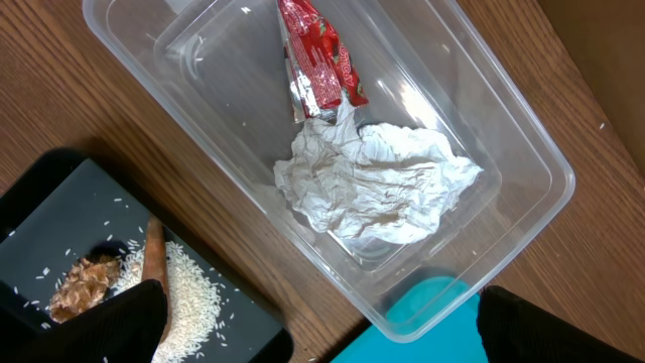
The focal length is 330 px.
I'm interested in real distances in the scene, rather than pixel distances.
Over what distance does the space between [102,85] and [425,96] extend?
0.299 meters

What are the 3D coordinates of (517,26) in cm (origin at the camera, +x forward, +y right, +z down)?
(32.9, 19.6, -15.9)

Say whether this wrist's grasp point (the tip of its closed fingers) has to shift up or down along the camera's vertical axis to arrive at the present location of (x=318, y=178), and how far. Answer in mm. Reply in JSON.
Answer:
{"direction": "up", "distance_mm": 37}

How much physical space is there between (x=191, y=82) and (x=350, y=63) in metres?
0.142

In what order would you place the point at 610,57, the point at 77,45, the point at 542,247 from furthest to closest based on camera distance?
the point at 542,247
the point at 610,57
the point at 77,45

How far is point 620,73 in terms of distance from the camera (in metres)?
0.314

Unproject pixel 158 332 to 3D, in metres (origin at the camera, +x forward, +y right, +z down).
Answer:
(0.092, -0.047, 0.042)

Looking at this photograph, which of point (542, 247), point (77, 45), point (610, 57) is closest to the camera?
point (77, 45)

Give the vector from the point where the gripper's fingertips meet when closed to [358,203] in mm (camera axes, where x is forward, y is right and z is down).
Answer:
(198, 31, -16)

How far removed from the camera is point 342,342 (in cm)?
35.0

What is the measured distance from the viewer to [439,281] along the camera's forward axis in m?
0.340

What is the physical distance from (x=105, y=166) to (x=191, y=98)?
10.2cm

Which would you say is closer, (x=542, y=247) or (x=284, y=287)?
(x=284, y=287)

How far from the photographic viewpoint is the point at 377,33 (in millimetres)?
310

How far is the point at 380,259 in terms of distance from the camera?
335 millimetres

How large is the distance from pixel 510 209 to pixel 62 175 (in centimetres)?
43.6

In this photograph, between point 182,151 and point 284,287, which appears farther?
point 284,287

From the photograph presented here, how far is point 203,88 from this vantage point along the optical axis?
0.294 metres

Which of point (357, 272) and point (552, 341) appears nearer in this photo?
point (552, 341)

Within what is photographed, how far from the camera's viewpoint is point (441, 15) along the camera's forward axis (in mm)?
230

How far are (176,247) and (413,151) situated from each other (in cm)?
24.3

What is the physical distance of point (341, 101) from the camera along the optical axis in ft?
0.916

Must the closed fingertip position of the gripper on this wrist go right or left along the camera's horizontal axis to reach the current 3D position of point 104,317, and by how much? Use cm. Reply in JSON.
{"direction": "left", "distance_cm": 4.7}

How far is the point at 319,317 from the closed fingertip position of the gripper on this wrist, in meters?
0.270

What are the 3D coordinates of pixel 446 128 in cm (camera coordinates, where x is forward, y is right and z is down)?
(32.8, 12.3, -5.5)

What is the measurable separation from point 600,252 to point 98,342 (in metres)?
0.483

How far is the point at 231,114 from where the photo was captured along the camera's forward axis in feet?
0.986
